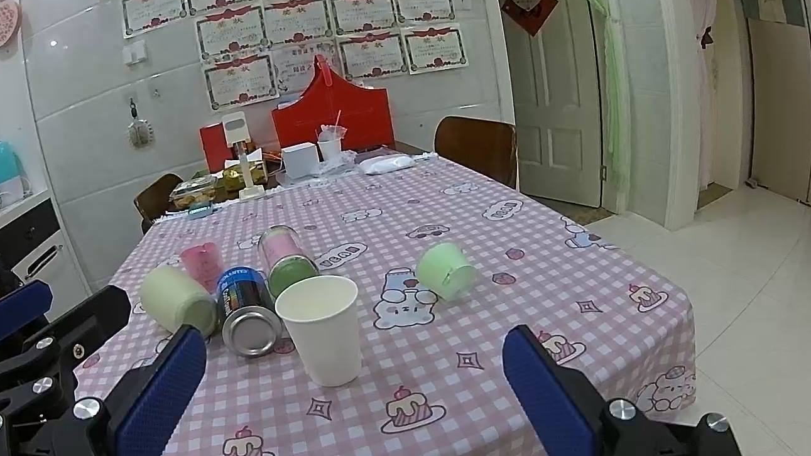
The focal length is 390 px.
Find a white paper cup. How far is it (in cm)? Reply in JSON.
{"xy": [335, 355], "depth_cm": 32.4}
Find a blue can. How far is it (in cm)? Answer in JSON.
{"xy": [251, 330], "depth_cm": 38.1}
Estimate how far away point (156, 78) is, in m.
1.332
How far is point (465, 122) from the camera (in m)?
1.202
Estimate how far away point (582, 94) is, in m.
2.025
